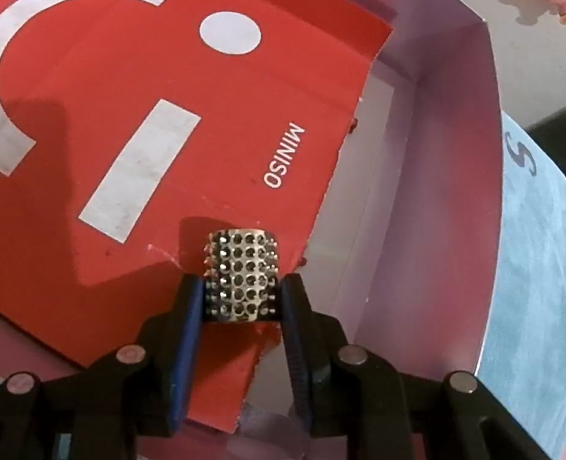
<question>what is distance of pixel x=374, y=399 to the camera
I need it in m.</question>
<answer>About 0.066 metres from the camera.</answer>
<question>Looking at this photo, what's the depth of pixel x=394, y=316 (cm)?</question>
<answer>Approximately 13.5 centimetres.</answer>
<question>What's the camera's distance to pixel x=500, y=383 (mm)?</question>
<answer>It's 178 millimetres away.</answer>
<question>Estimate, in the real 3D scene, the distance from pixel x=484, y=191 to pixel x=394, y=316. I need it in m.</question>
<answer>Somewhere around 0.056 metres.</answer>
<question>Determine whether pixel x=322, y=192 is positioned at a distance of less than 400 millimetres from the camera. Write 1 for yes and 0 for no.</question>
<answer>1</answer>
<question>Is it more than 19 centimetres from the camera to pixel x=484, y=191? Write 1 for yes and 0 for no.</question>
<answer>0</answer>
